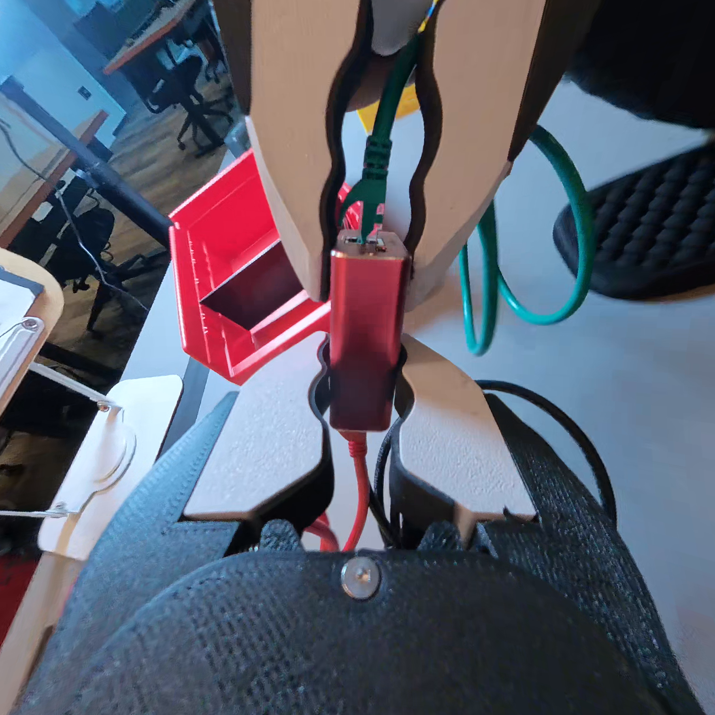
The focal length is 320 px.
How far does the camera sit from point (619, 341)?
0.244 m

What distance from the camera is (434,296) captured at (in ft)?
1.099

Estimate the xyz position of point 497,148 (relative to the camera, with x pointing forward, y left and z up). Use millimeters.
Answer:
(90, -40, 59)

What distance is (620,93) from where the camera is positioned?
0.620 feet

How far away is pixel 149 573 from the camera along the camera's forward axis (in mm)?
54

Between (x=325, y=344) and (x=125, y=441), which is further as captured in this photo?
(x=125, y=441)

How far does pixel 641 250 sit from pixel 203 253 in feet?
1.661

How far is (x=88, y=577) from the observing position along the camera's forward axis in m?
0.054

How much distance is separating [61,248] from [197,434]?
2.368m

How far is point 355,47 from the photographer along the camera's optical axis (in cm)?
8.0

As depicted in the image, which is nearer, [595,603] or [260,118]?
[595,603]

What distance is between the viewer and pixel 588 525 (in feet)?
0.197

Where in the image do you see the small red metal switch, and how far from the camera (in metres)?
(365, 341), 0.102 metres

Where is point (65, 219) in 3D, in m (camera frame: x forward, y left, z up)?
(1.602, 1.431, 0.683)

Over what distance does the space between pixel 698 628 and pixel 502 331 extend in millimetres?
214

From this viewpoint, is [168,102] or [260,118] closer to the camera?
[260,118]

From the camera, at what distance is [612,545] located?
57 millimetres

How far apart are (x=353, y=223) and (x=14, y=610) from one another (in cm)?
183.0
